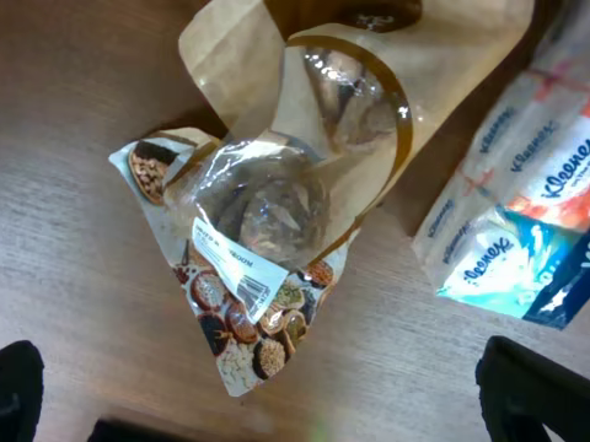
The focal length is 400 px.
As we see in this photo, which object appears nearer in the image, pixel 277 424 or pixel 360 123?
pixel 360 123

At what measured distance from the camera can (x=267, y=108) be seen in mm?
175

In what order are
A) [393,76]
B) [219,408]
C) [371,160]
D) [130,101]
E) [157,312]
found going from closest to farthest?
[393,76] < [371,160] < [130,101] < [157,312] < [219,408]

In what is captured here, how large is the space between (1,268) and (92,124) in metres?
0.128

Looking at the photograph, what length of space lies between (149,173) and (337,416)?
234mm

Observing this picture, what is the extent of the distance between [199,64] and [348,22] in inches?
2.57

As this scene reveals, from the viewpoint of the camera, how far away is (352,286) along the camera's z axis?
10.34 inches

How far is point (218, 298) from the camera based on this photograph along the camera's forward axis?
0.205 meters

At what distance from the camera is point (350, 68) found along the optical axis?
0.159m

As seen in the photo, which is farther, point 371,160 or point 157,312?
point 157,312

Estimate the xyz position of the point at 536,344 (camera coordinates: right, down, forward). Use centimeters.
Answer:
(16.7, 8.6, 28.1)

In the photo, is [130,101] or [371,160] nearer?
[371,160]

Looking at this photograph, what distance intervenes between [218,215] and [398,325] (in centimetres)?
16.3

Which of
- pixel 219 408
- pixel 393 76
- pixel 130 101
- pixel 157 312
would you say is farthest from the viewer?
pixel 219 408

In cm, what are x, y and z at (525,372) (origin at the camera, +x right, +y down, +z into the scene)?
(4.5, 3.0, 8.0)

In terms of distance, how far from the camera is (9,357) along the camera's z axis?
80mm

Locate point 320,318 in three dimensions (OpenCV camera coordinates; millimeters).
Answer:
(17, 67, 274)

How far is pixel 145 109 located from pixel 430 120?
0.149m

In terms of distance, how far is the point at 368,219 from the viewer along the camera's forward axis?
24.2 centimetres

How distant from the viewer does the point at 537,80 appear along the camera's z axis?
180 millimetres

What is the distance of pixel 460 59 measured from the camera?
0.145 meters

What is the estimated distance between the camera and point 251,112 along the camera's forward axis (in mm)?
182

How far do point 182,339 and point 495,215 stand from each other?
21.8 cm
